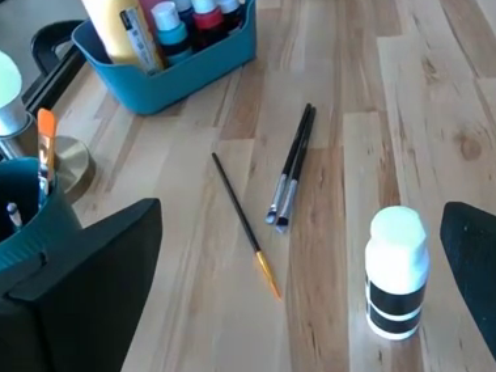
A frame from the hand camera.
Moving straight along its axis, the tool tip reaches the level of the white-capped bottle @ 395,249 after 3.3 inches.
To be in line with the white-capped bottle @ 395,249, the fingertips should slide 2.1 inches right.
To point right at the white-capped bottle @ 395,249, the image-frame shift for the gripper is down.
